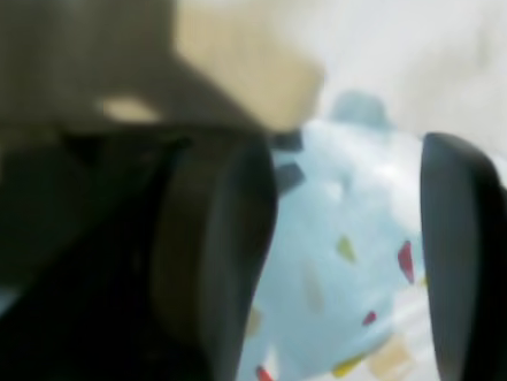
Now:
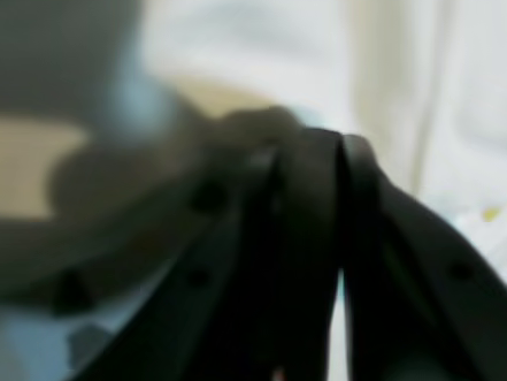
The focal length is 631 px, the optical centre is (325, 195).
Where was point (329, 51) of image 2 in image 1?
out of view
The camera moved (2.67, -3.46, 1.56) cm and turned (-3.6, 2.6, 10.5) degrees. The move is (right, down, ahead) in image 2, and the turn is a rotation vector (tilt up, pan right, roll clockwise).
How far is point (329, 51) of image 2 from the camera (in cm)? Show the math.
Match in image 1: out of view, so can't triangulate
Estimated depth ≈ 11.9 cm
